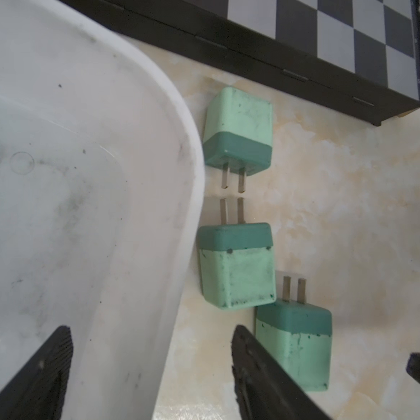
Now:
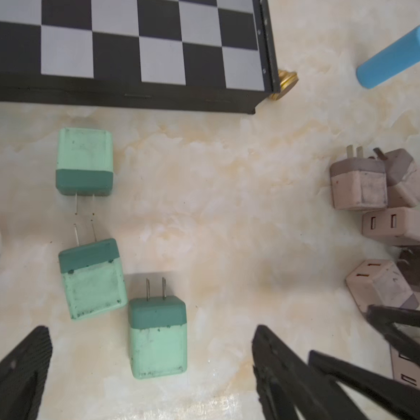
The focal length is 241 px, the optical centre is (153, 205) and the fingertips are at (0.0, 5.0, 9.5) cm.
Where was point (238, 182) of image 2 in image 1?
[360, 193]
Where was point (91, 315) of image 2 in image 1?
[242, 306]
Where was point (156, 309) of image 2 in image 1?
[308, 312]
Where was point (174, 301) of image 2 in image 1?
[319, 308]
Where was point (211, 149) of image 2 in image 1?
[339, 152]
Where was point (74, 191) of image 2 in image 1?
[228, 161]
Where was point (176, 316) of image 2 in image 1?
[325, 325]
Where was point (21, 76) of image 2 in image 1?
[202, 16]
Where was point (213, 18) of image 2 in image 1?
[379, 13]
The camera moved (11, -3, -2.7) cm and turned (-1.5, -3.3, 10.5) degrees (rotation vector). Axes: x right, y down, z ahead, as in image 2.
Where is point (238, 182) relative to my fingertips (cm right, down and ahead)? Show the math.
Same point in image 1: (360, 193)
Lens distortion: small
Without the rotation = (360, 193) rotated by (1.5, 3.3, -10.5) degrees = (380, 145)
Parallax in x = 380 − 238 = 142 px
Pixels from centre = 380 − 153 = 227 px
Depth = (focal length × move right − pixels from centre × move ahead) / parallax = (241 × 11 − 227 × (-2.7)) / 142 = (2651 − (-612.9)) / 142 = 3263.9 / 142 = 23.0 cm
Right of the camera ≈ 8.1 cm
Down from the camera ≈ -2.0 cm
Offset = (right, down, depth) − fingertips = (8.1, -2.0, 23.0) − (0.0, 5.0, 9.5) = (8.1, -7.0, 13.5) cm
If I closed now, would that point be between the fingertips? no
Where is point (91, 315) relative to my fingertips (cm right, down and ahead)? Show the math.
Same point in image 1: (242, 306)
Lens distortion: small
Without the rotation = (242, 306) rotated by (1.5, 3.3, -10.5) degrees = (274, 282)
Parallax in x = 274 − 91 = 183 px
Pixels from centre = 274 − 153 = 121 px
Depth = (focal length × move right − pixels from centre × move ahead) / parallax = (241 × 11 − 121 × (-2.7)) / 183 = (2651 − (-326.7)) / 183 = 2977.7 / 183 = 16.3 cm
Right of the camera ≈ -4.2 cm
Down from the camera ≈ 7.0 cm
Offset = (right, down, depth) − fingertips = (-4.2, 7.0, 16.3) − (0.0, 5.0, 9.5) = (-4.2, 2.0, 6.8) cm
If I closed now, would that point be between the fingertips? no
